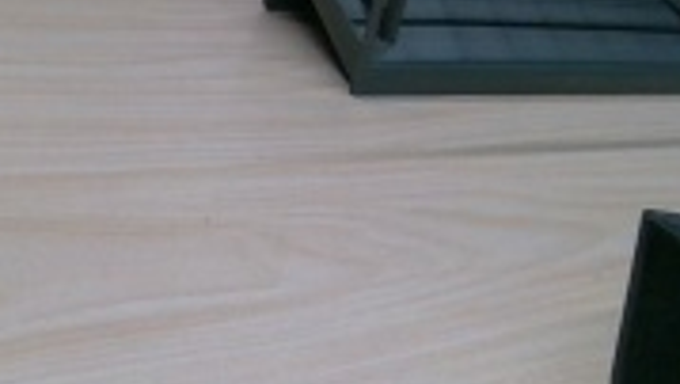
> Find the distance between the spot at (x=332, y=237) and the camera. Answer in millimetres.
Around 250 mm.
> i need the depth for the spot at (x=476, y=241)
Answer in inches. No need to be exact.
Around 11 in.
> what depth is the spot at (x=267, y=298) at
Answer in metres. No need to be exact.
Around 0.22 m.
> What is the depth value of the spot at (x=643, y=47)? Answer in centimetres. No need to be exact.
Around 42 cm.
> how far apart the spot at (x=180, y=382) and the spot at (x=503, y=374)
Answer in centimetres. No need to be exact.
Around 8 cm.
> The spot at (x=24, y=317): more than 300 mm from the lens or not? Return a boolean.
False
